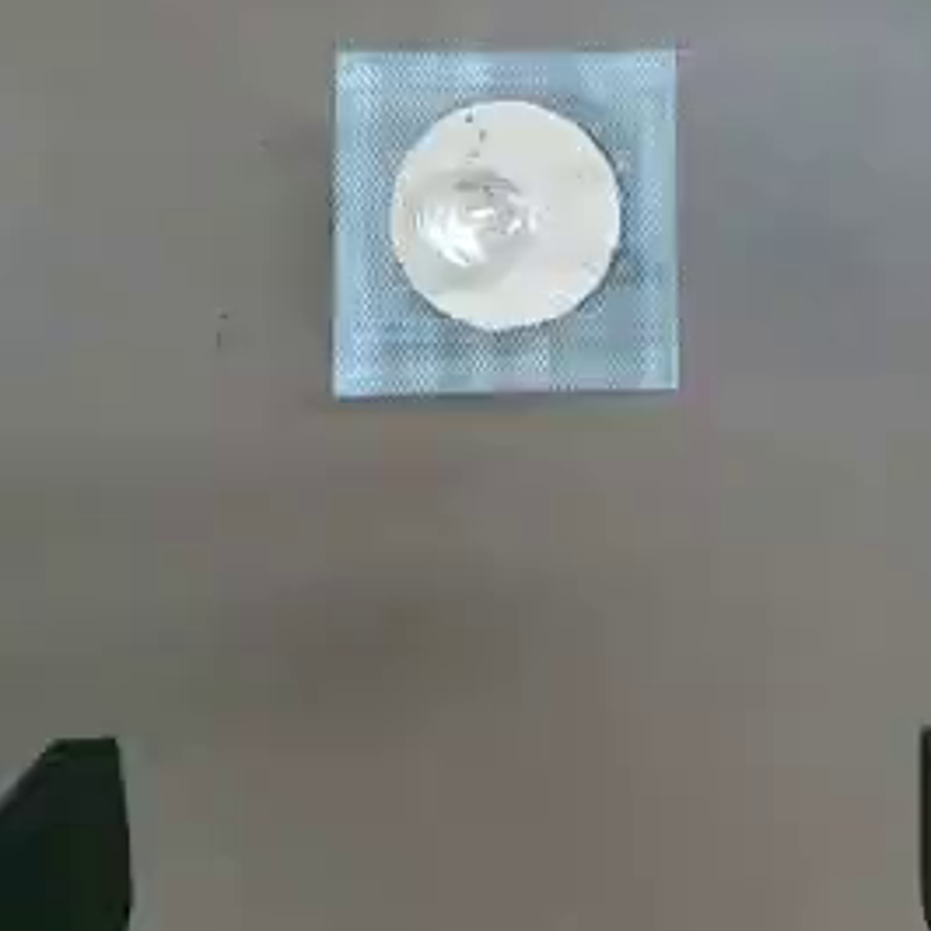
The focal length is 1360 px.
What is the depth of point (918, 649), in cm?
62.3
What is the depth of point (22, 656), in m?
0.62
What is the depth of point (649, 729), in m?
0.62
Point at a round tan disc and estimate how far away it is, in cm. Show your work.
Position in the image: (509, 194)
Opposite edges: (393, 217), (617, 217)
Apparent size = 617 - 393 = 224 px
True size ≈ 8.1 cm
Distance = focal length × true size / apparent size = 1360 × 8.1 / 224 = 49.2 cm
